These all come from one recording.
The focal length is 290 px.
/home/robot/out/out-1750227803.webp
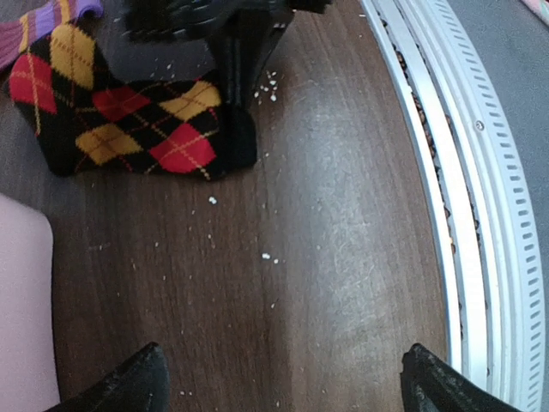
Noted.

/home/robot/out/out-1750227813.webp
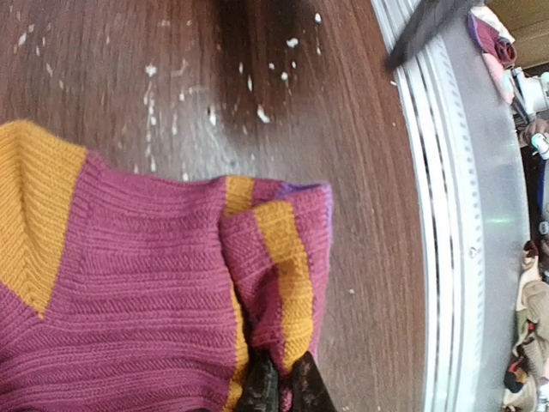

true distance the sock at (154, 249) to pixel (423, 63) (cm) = 25
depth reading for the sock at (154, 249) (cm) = 8
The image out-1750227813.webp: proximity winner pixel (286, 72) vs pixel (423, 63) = pixel (286, 72)
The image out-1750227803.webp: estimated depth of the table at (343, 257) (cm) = 19
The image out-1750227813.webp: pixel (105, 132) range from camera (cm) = 8
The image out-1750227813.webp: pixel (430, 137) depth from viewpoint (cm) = 19
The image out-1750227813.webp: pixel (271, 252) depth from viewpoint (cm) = 8
